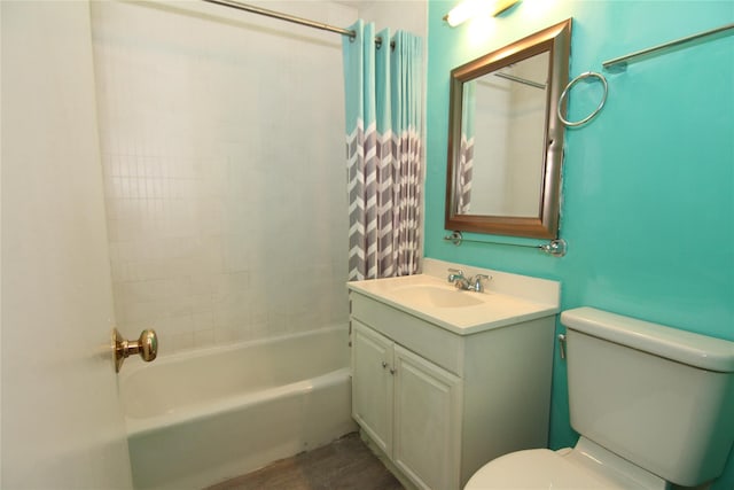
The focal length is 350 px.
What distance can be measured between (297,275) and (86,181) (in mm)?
1875

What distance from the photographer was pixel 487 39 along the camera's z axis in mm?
1610

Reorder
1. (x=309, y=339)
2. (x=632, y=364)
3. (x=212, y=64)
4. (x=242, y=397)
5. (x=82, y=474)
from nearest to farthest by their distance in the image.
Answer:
(x=82, y=474) → (x=632, y=364) → (x=242, y=397) → (x=212, y=64) → (x=309, y=339)

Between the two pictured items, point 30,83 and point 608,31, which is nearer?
point 30,83

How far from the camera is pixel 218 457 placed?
5.22 feet

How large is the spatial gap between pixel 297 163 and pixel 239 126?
0.41 m

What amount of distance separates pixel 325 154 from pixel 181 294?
1.26 m

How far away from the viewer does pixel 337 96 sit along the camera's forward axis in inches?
95.8

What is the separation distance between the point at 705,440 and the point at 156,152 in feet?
8.14

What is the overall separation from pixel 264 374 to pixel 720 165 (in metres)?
2.35

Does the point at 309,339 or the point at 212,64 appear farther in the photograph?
the point at 309,339

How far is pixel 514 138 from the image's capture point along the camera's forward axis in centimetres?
153

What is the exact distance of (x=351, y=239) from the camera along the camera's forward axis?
1.87 metres

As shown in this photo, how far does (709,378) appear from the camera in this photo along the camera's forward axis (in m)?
0.86

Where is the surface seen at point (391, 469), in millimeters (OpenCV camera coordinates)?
(116, 1053, 1656)

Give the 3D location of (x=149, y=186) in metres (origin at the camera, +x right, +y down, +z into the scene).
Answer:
(-1.20, -0.32, 1.95)

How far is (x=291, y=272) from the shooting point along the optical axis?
239 cm

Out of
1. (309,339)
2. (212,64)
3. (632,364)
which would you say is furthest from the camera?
(309,339)

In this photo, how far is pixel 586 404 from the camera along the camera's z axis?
112 centimetres

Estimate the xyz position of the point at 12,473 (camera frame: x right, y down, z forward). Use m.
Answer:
(-0.22, 0.14, 0.22)

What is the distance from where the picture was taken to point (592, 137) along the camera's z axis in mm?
1235

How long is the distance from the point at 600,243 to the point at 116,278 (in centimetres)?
229

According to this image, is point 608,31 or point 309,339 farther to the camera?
point 309,339
